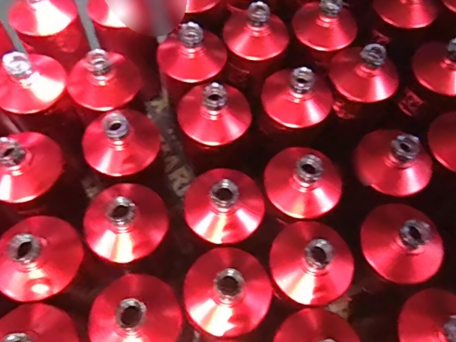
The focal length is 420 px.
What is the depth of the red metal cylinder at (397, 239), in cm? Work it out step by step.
Edge pixels: (360, 244), (443, 244)
True size ≈ 8.1 cm
Size in pixels = 443 − 360 = 83 px
Depth = focal length × true size / size in pixels = 420 × 8.1 / 83 = 41.0 cm
